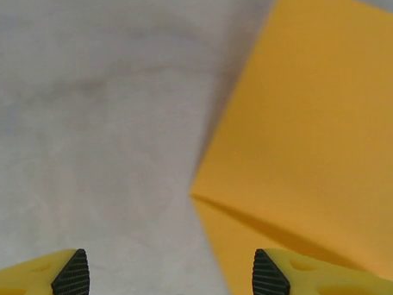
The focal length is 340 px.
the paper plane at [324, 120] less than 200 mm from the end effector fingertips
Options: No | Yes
Yes

